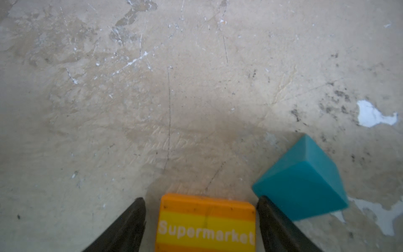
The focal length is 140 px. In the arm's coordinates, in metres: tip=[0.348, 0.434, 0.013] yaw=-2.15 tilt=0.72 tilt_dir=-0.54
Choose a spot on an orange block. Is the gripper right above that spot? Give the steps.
Orange block: pixel (206, 223)
Going straight down, the gripper lands at: (199, 205)
Error right in the picture ≈ 0.004 m
Error up in the picture ≈ -0.006 m
Picture right, in the arm's axes = (cos(yaw), sin(yaw)) = (cos(-2.15), sin(-2.15)) = (-0.547, -0.837)
Picture up, in the arm's axes = (-sin(yaw), cos(yaw)) = (0.837, -0.547)
Move = error right * picture right + error up * picture up = 0.004 * (-0.547, -0.837) + (-0.006) * (0.837, -0.547) = (-0.007, 0.000) m
Goal = tip + move = (0.348, 0.434) + (-0.007, 0.000) = (0.341, 0.434) m
Distance to move = sqrt((-0.007)^2 + 0.000^2) = 0.007 m
Lined up (within 0.02 m)? 0.007 < 0.02, so yes
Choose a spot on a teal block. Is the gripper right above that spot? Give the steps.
Teal block: pixel (303, 181)
Going straight down, the gripper lands at: (199, 205)
Error right in the picture ≈ 0.059 m
Error up in the picture ≈ 0.016 m
Picture right, in the arm's axes = (cos(yaw), sin(yaw)) = (cos(-2.15), sin(-2.15)) = (-0.547, -0.837)
Picture up, in the arm's axes = (-sin(yaw), cos(yaw)) = (0.837, -0.547)
Move = error right * picture right + error up * picture up = 0.059 * (-0.547, -0.837) + 0.016 * (0.837, -0.547) = (-0.019, -0.058) m
Goal = tip + move = (0.348, 0.434) + (-0.019, -0.058) = (0.329, 0.376) m
Distance to move = sqrt((-0.019)^2 + (-0.058)^2) = 0.061 m
Lined up (within 0.02 m)? 0.061 >= 0.02, so no
